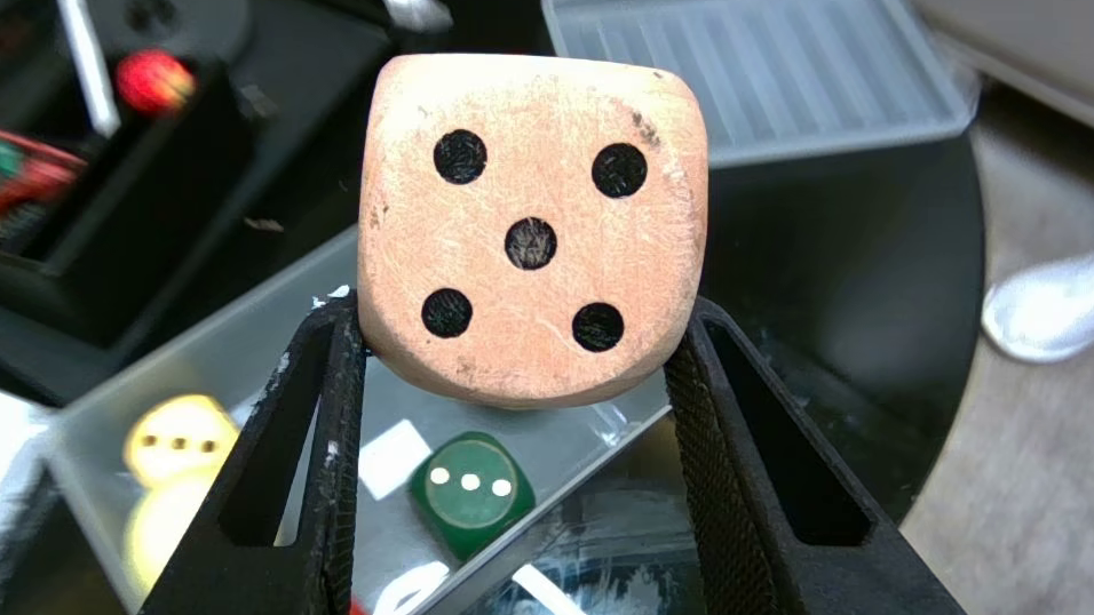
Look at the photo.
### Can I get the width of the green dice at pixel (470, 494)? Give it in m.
Around 0.05 m across.

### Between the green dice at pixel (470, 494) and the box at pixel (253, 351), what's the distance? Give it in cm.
Estimated: 14 cm.

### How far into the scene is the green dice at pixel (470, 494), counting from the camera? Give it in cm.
The camera is 35 cm from the green dice at pixel (470, 494).

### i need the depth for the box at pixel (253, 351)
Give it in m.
Its depth is about 0.40 m.

